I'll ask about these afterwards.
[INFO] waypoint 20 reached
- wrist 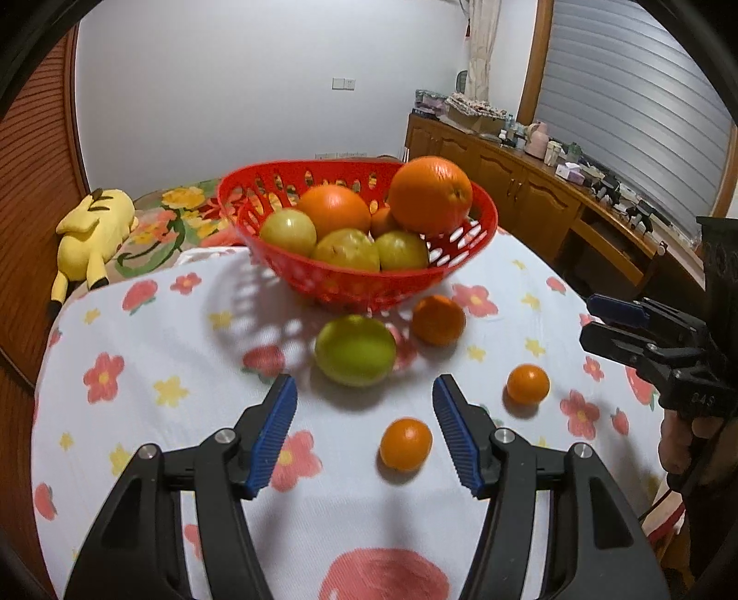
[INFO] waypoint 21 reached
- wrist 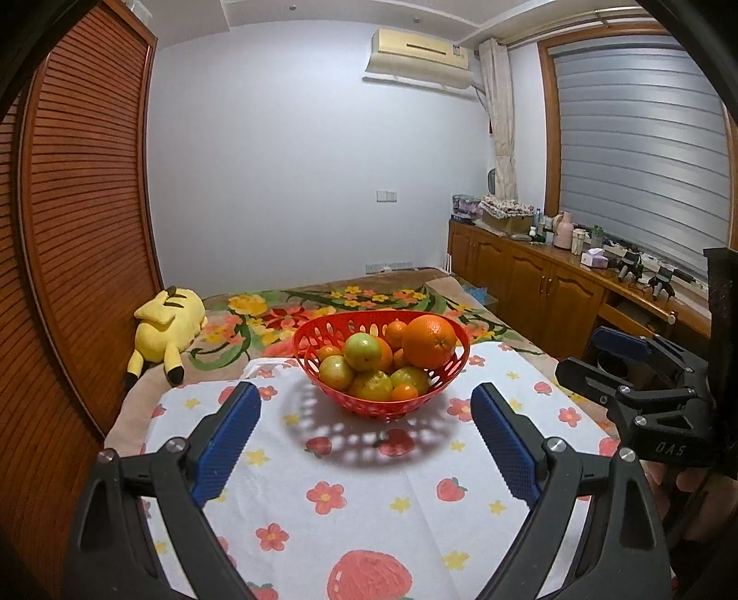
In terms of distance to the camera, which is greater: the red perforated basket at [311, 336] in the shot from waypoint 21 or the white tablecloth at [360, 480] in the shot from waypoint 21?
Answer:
the red perforated basket
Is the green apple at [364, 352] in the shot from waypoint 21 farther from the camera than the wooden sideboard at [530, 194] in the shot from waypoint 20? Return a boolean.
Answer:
false
